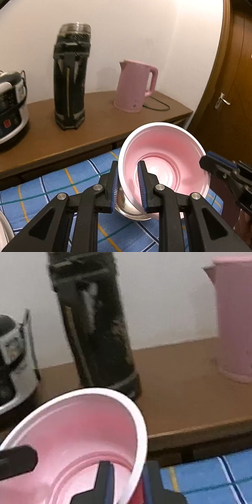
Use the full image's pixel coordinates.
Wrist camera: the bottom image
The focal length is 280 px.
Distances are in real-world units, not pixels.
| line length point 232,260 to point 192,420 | 28.3 centimeters. |
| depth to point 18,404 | 51.3 centimeters. |
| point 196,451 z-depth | 42.6 centimeters. |
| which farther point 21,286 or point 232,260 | Point 21,286. |
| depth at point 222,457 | 39.8 centimeters. |
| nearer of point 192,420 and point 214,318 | Point 192,420. |
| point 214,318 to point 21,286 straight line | 54.2 centimeters. |
